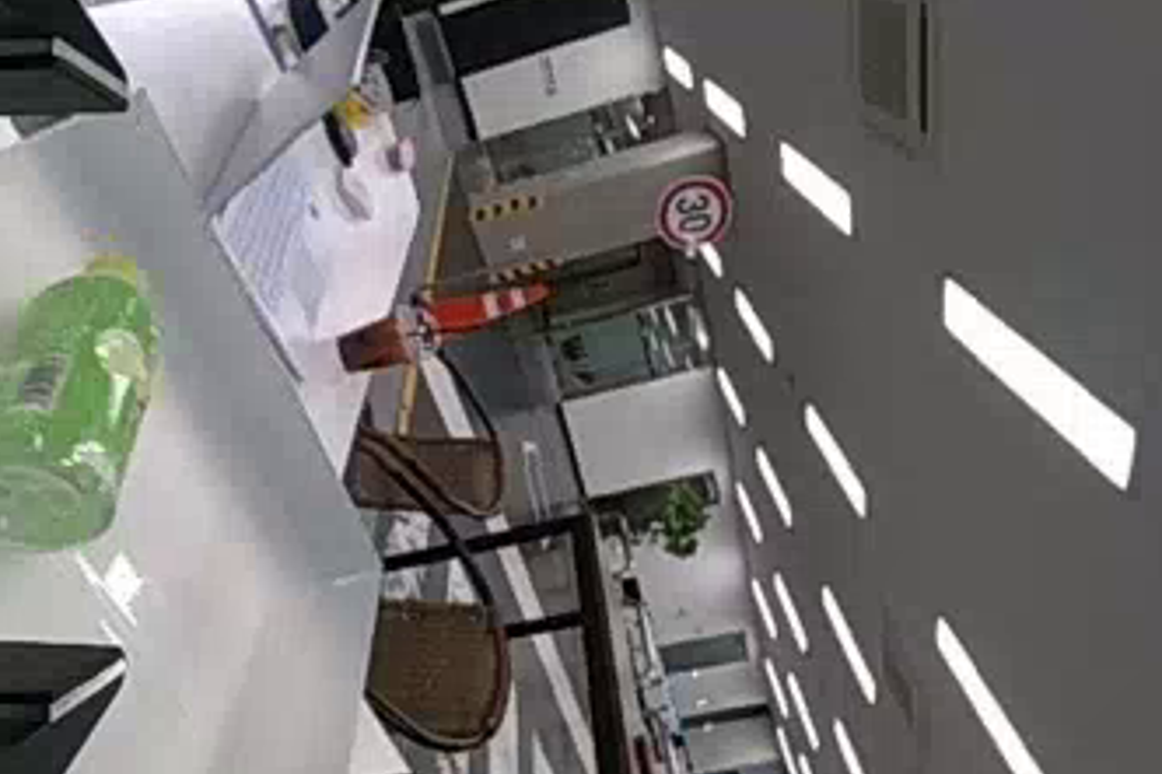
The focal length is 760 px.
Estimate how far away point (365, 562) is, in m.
0.51
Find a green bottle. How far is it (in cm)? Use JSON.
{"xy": [29, 474], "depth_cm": 28.3}
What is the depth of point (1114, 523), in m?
2.91
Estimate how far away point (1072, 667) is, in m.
3.48
